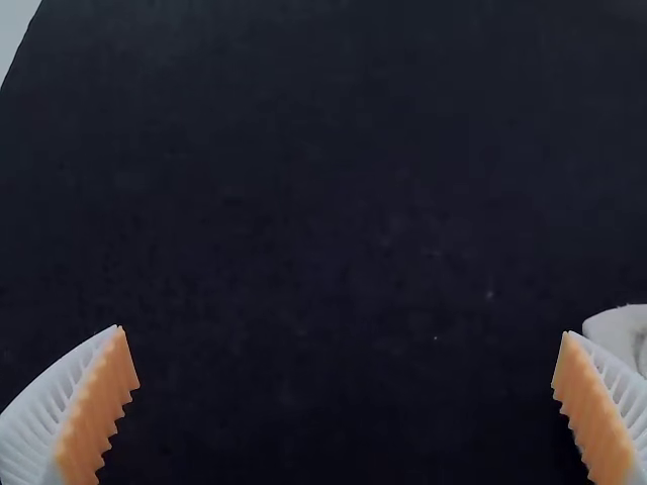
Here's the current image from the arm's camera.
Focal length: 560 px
the point at (505, 114) vs the point at (309, 391) closest:
the point at (309, 391)
nearer the camera, the point at (429, 39) or the point at (503, 119):
the point at (503, 119)
greater camera distance (the point at (541, 19), the point at (532, 111)):
the point at (541, 19)
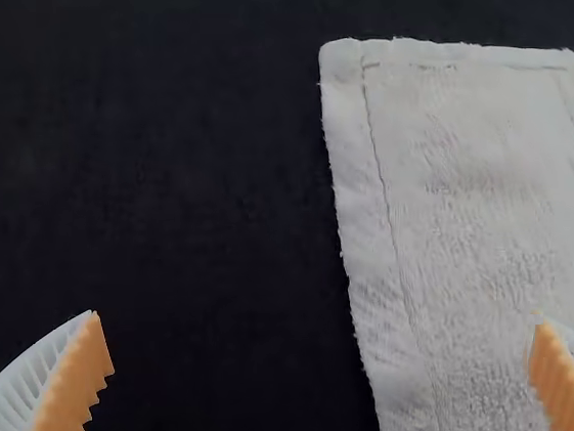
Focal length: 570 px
the point at (572, 8) vs the point at (430, 372) closest:
the point at (430, 372)
